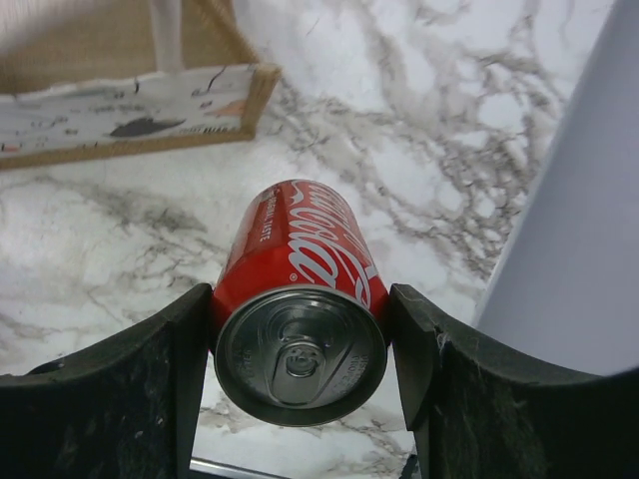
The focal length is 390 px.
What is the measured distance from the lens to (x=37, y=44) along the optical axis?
0.960 ft

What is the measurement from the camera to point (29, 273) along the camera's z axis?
0.32 metres

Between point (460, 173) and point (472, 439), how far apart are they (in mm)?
365

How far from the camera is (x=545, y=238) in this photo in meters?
0.43

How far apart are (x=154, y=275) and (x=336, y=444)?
25.4cm

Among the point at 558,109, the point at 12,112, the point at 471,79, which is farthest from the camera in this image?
the point at 558,109

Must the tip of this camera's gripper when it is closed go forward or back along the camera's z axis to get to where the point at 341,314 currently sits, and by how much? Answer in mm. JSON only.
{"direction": "back", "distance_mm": 31}

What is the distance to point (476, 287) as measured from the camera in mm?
426

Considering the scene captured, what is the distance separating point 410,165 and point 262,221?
10.34 inches

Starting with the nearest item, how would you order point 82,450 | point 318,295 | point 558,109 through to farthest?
point 82,450
point 318,295
point 558,109

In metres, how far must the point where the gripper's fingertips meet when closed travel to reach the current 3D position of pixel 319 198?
0.05

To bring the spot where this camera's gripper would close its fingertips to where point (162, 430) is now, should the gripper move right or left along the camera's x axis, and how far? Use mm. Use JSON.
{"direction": "left", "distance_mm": 30}

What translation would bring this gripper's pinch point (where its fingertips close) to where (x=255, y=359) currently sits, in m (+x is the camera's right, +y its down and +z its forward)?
(-0.014, 0.019, -0.027)

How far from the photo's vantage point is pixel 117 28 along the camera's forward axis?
303 mm

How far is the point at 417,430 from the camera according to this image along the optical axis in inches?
4.19

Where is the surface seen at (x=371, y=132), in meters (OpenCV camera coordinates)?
(0.048, -0.103, 0.370)

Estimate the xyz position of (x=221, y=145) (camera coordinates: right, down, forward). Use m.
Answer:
(-0.086, -0.083, 0.338)

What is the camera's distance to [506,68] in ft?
1.30

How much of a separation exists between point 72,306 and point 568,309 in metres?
0.46

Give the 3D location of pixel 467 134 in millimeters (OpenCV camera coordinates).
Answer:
(148, -108, 396)

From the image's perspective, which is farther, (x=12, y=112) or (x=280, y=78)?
(x=280, y=78)

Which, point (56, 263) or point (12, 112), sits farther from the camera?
point (56, 263)

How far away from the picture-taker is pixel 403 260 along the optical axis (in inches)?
15.68

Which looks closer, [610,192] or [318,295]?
[318,295]

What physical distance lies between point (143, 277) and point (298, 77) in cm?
22.1

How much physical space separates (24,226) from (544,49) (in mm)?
514

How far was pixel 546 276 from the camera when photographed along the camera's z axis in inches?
16.62
